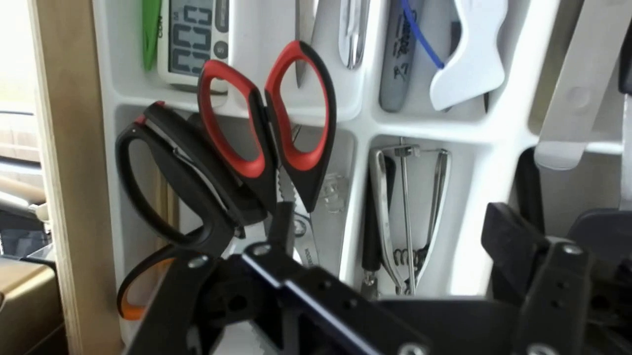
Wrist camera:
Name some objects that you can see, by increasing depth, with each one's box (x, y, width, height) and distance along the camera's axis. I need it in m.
white plastic tool: [534, 0, 98, 170], 0.212 m
blue cord: [401, 0, 44, 69], 0.225 m
white plastic tool: [430, 0, 78, 110], 0.231 m
black handled scissors: [198, 40, 138, 226], 0.242 m
gray marker: [379, 0, 44, 112], 0.246 m
white drawer organizer: [94, 0, 527, 297], 0.247 m
black handled scissors: [116, 103, 152, 217], 0.255 m
white digital timer: [157, 0, 72, 94], 0.270 m
green plastic object: [142, 0, 19, 71], 0.271 m
metal cookie scoop: [369, 139, 82, 156], 0.289 m
clear plastic piece: [319, 173, 29, 40], 0.293 m

